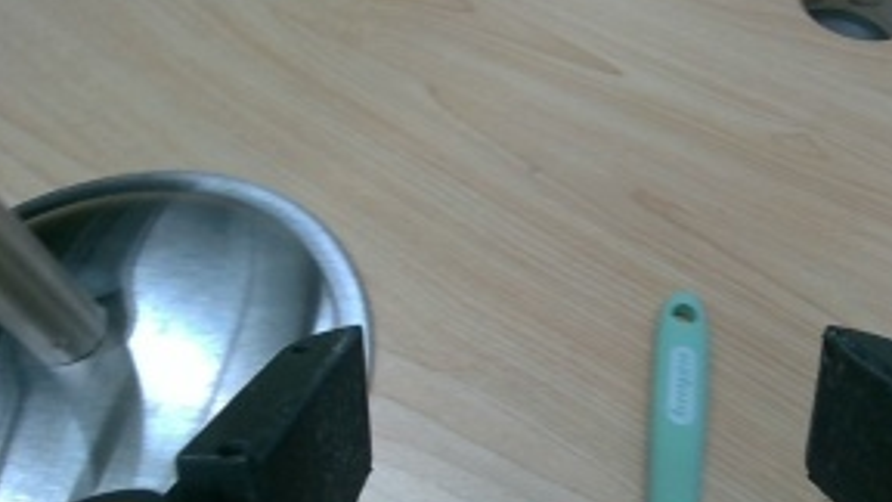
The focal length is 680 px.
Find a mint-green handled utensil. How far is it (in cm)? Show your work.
Pixel: (679, 404)
Opposite edges: (648, 493), (698, 495)
Apparent size = sqrt((698 - 648)**2 + (495 - 493)**2) = 50 px
Physical size ~ 1.3 cm
Distance = focal length * physical size / apparent size = 680 * 1.3 / 50 = 17.7 cm
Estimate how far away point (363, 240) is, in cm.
21.6
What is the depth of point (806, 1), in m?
0.30
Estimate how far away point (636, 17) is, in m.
0.28
